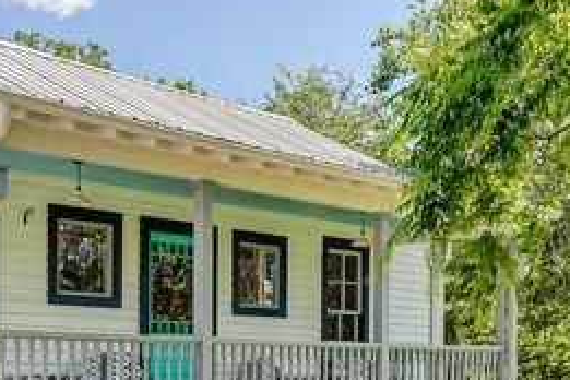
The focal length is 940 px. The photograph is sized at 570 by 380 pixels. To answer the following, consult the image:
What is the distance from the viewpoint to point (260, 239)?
40.2 ft

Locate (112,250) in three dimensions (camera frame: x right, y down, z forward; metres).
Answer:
(-1.94, 0.68, 10.53)

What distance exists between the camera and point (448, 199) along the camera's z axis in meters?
7.23

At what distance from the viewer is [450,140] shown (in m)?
7.17

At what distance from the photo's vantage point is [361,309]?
13481mm

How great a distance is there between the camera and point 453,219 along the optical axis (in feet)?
23.8

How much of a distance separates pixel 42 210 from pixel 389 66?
1023cm

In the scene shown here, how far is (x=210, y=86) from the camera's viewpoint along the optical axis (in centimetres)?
3193

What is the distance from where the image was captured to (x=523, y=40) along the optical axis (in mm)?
7536

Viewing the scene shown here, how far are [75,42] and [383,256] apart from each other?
2577cm

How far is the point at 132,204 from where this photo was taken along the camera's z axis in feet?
35.3

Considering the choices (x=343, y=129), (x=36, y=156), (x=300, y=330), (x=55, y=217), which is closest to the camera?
(x=36, y=156)

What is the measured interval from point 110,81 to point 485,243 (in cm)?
667

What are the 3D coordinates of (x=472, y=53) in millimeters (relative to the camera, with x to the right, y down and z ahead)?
(1427, -1030, 7387)

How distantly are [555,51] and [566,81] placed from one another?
312 millimetres

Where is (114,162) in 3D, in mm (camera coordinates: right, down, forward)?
(-1453, -229, 8038)

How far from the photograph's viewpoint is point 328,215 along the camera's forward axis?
11.4m

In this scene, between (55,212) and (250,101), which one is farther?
(250,101)

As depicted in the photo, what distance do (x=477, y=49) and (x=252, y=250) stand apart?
18.0 ft

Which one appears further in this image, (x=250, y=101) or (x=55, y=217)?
(x=250, y=101)

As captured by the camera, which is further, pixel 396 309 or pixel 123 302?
pixel 396 309

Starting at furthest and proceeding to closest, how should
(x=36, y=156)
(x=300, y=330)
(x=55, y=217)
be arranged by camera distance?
(x=300, y=330), (x=55, y=217), (x=36, y=156)

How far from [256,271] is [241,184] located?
329 cm
